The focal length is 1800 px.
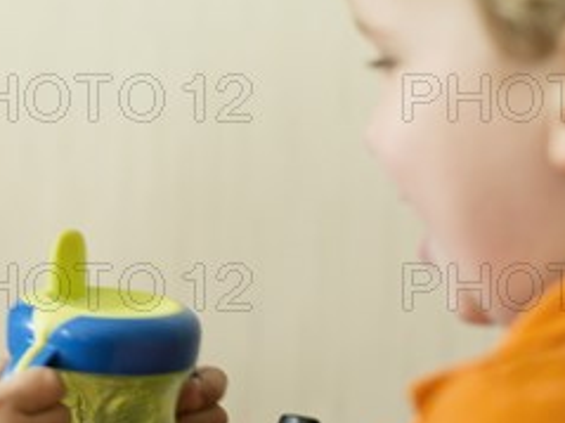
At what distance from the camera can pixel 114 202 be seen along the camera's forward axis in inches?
48.6

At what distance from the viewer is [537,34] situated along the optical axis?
624mm

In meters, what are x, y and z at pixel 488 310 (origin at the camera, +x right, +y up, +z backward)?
(0.08, -0.04, -0.70)

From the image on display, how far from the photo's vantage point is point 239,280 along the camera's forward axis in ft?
4.03

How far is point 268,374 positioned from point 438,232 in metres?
0.58

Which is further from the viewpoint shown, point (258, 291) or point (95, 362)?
point (258, 291)

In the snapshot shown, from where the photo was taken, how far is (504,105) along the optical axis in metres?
0.64

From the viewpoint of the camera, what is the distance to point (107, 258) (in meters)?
1.23

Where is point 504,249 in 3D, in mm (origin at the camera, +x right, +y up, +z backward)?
(80, -14, -659)

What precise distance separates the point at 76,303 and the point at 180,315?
1.9 inches

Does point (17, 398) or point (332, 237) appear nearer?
point (17, 398)

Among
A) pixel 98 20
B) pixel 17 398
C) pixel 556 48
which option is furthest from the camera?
pixel 98 20

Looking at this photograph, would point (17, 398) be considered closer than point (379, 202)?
Yes

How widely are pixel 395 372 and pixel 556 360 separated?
64 cm

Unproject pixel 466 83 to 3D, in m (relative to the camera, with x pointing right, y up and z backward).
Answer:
(0.07, 0.05, -0.64)

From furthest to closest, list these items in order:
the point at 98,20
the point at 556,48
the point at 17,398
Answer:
1. the point at 98,20
2. the point at 17,398
3. the point at 556,48

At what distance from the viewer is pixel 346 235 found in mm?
1225

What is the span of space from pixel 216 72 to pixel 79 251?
1.31 ft

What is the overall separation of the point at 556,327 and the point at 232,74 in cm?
63

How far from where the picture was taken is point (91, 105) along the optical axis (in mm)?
1232

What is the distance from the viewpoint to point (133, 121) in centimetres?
123

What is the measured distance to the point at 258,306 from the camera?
1232mm

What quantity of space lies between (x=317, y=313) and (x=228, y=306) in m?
0.06
